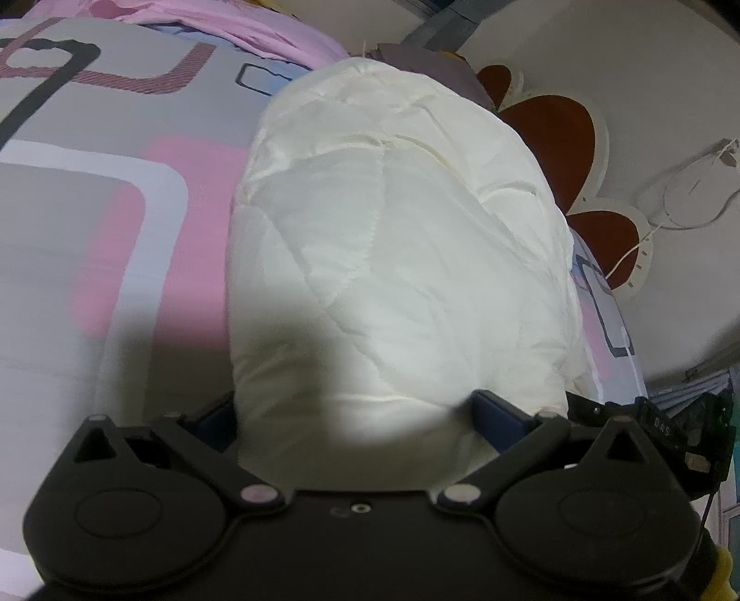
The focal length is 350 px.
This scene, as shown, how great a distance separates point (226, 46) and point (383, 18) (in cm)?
142.1

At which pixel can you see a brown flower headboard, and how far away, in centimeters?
[555,134], 111.0 centimeters

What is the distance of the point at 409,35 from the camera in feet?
4.199

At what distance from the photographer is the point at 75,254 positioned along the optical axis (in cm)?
12.4

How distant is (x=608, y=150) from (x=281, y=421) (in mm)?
1435

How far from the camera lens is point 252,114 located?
25.7 cm

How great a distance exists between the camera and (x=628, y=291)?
89.3cm

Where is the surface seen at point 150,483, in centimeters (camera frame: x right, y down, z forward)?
(-4.4, 3.5, 5.5)

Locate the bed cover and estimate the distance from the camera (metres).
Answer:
(93, 194), 0.142 metres

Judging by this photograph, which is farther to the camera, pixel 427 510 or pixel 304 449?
pixel 304 449

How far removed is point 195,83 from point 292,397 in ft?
0.983

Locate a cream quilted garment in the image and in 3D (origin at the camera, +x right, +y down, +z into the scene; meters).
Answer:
[397, 258], at (0.013, -0.020, 0.124)

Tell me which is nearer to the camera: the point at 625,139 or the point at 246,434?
the point at 246,434

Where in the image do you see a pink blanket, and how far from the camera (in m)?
[259, 33], 0.386 m

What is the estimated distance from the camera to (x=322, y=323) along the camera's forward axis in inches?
4.61

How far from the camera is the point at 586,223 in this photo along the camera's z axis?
1015 millimetres

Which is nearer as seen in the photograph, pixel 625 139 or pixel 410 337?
pixel 410 337

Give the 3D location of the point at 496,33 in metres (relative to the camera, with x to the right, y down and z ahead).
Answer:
(0.701, -1.466, 1.238)

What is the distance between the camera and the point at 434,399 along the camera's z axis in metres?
0.121

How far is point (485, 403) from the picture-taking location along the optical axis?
117 mm

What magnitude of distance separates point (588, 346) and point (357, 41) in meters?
1.631
